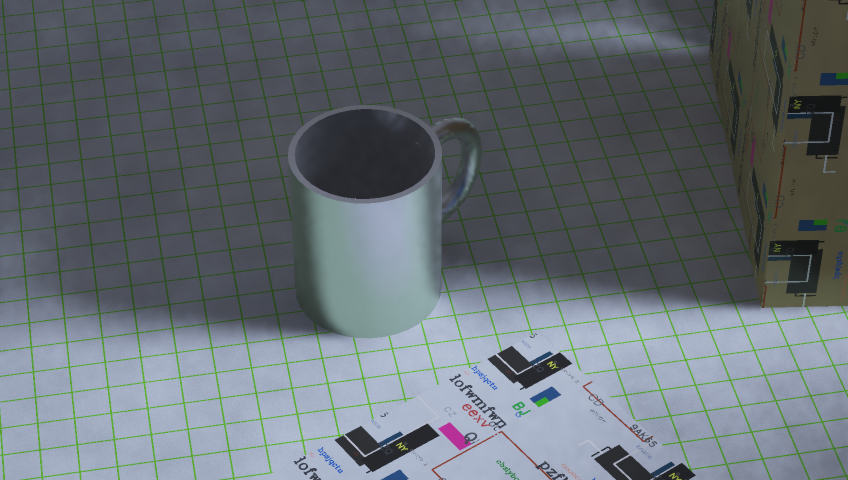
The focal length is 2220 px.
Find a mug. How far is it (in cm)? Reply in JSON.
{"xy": [374, 240], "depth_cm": 97.3}
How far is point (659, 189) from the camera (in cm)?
108.9
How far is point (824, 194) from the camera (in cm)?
98.0
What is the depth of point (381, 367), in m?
0.999
